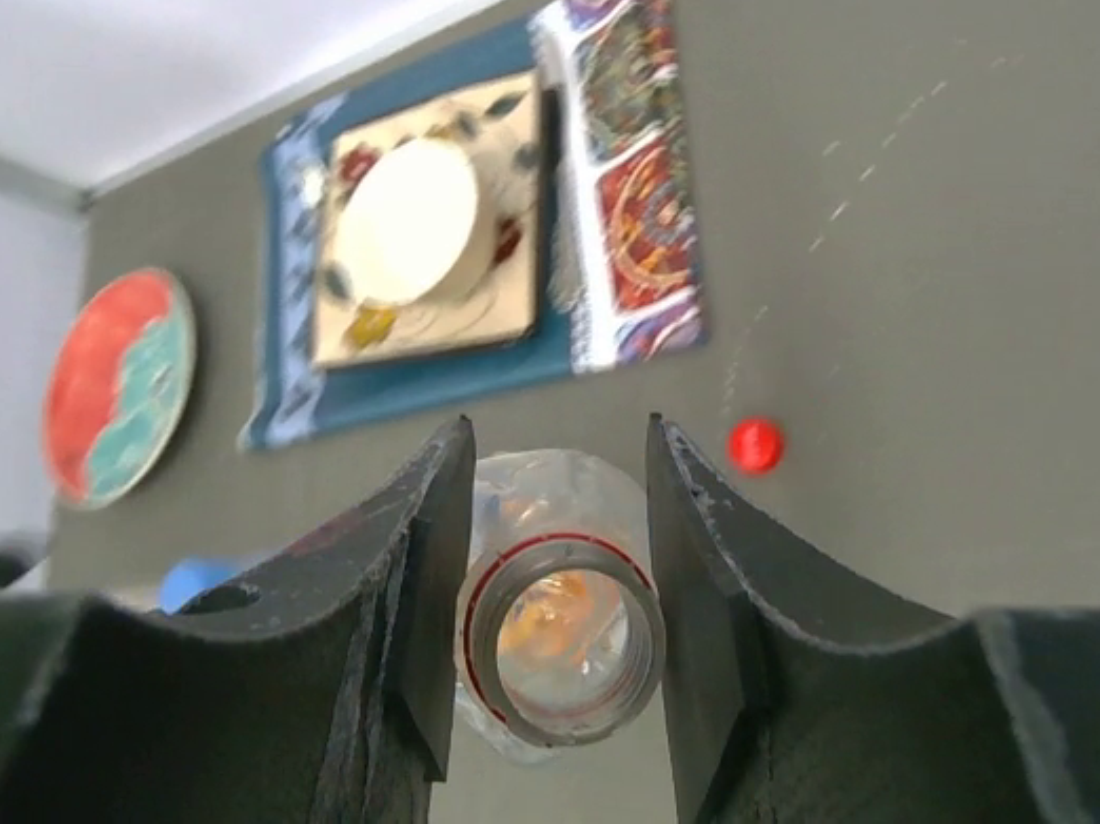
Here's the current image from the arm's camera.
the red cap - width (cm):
3.1
